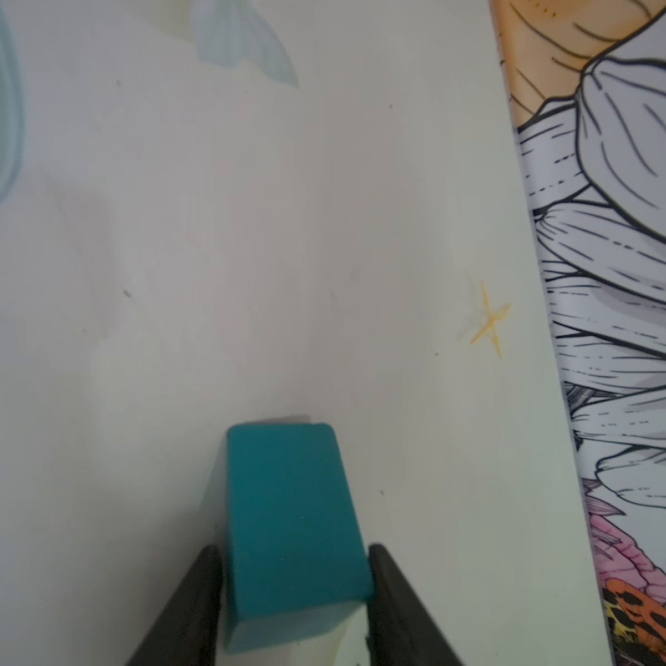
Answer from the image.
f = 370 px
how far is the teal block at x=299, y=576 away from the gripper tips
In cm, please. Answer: 2.2 centimetres
